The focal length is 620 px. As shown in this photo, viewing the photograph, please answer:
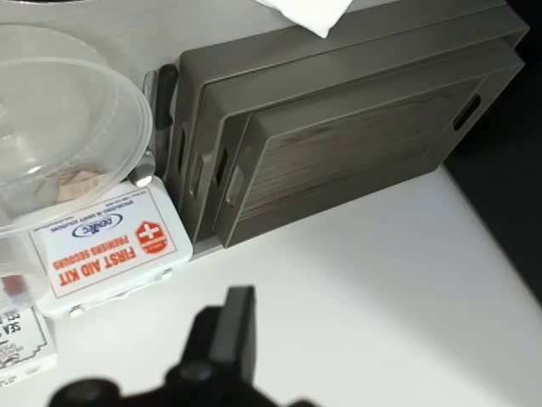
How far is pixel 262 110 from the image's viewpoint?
68.9cm

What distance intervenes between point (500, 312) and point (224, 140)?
0.57 metres

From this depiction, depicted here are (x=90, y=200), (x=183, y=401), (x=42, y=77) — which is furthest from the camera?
(x=90, y=200)

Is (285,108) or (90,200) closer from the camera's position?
(285,108)

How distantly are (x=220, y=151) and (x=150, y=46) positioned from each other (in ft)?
0.55

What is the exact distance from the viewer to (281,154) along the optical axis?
74.8cm

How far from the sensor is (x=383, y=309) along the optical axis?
960mm

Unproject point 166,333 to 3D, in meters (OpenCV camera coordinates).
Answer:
(-0.146, 0.184, 0.875)

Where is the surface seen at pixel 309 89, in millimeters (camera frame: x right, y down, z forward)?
(43, -125, 690)

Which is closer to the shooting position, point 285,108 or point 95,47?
point 95,47

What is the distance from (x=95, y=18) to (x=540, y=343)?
834 mm

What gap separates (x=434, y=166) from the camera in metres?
1.08

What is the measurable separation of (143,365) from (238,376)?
0.77m

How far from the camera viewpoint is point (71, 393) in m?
0.10

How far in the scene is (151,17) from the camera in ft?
1.94

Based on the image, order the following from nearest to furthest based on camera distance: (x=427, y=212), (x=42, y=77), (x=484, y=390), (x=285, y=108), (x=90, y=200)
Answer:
(x=42, y=77) < (x=285, y=108) < (x=90, y=200) < (x=484, y=390) < (x=427, y=212)

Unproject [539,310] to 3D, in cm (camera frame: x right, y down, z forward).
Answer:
(45.5, 18.2, 101.8)

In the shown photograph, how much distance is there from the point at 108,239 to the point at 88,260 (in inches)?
1.44

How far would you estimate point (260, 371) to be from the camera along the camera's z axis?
0.88 metres

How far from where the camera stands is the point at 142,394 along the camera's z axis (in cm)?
11.8

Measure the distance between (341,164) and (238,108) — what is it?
260mm

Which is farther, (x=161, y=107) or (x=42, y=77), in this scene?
(x=161, y=107)

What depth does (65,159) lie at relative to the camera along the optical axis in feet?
2.30
